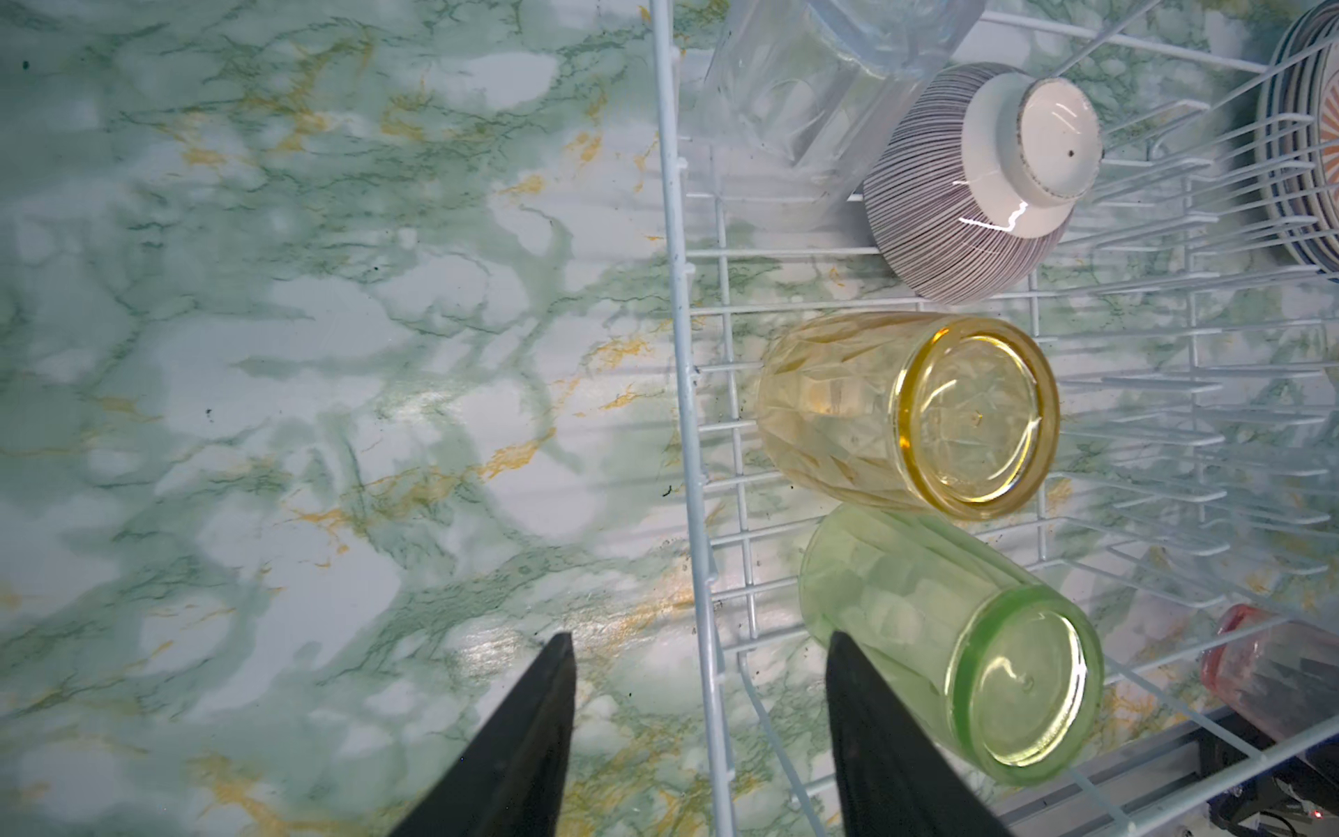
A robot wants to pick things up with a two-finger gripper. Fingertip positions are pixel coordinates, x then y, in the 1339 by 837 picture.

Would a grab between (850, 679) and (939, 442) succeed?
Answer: No

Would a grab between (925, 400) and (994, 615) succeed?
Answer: No

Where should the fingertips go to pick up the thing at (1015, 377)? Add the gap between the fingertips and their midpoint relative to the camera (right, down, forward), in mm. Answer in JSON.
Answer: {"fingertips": [[895, 539], [920, 288]], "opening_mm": 89, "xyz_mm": [78, 9, 176]}

